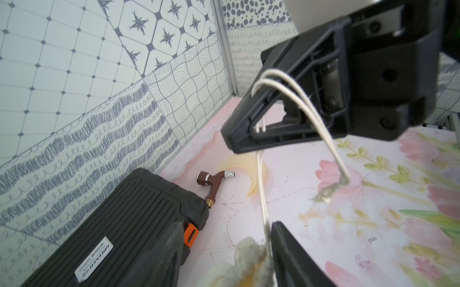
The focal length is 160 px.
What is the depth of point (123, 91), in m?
0.45
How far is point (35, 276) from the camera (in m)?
0.34
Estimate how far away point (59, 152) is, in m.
0.37
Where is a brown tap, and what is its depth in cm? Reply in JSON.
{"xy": [205, 179], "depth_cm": 46.6}
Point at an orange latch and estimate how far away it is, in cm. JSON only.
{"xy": [192, 231], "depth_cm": 35.3}
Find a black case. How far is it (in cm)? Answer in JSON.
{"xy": [147, 202], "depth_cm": 40.1}
